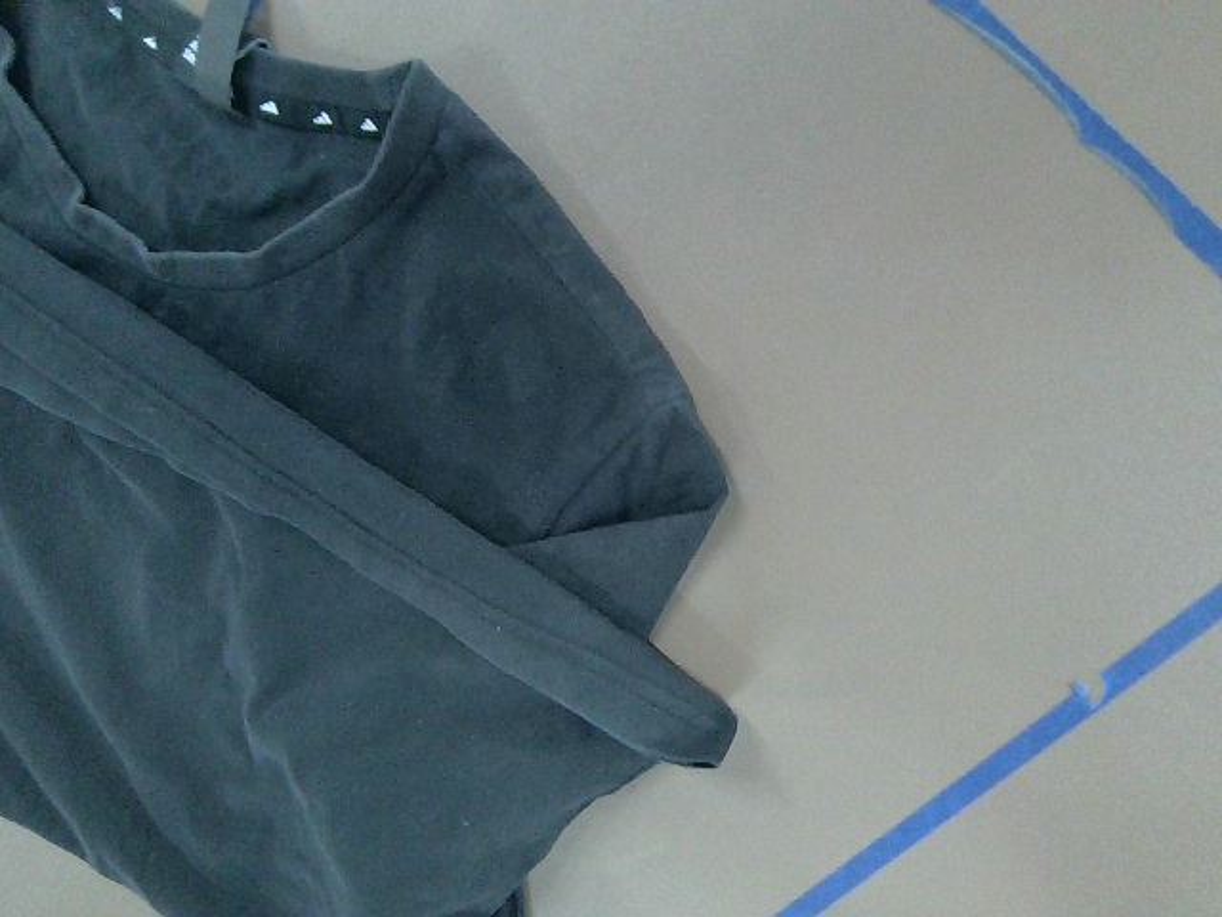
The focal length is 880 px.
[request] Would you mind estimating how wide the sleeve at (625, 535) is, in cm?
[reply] 4.9 cm
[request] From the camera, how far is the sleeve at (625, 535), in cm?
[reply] 31.6 cm
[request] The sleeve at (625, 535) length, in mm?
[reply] 70 mm
